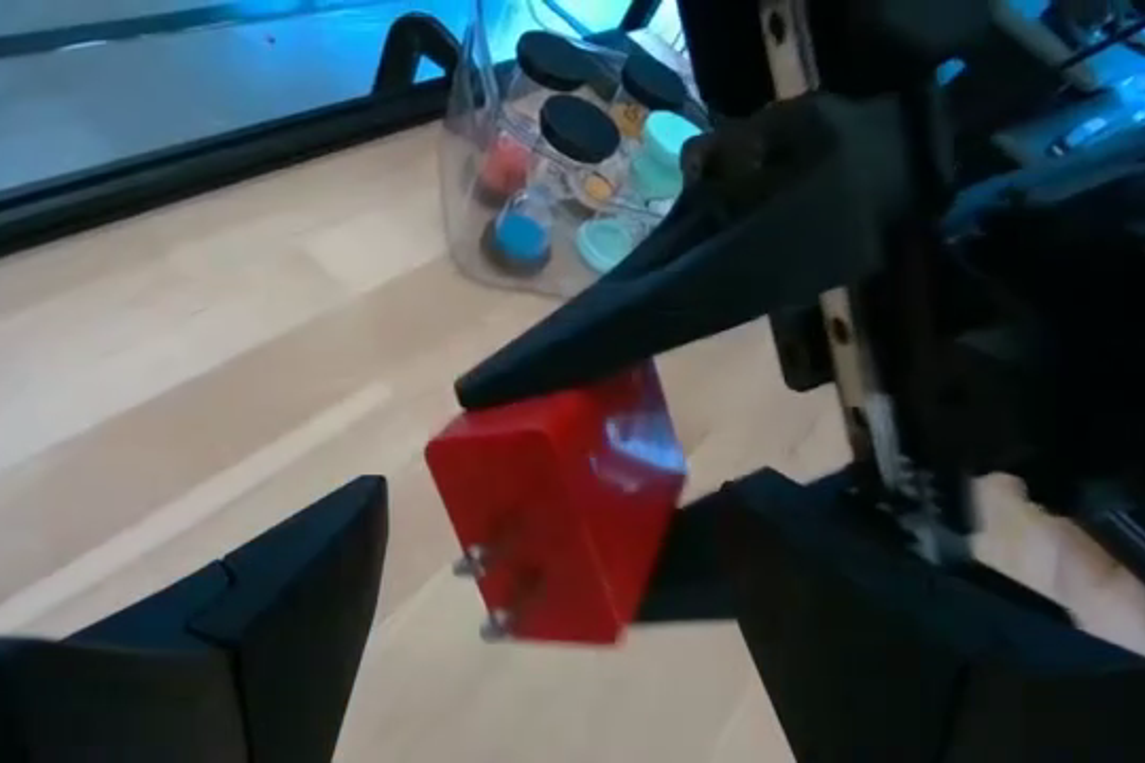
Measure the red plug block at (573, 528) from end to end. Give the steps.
Real size ≈ 4.7 cm
Edges: (539, 398), (604, 644)
Apparent size = √((604 - 539)² + (644 - 398)²) = 254 px
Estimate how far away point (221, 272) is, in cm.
35.1
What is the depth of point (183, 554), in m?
0.272
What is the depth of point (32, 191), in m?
0.313
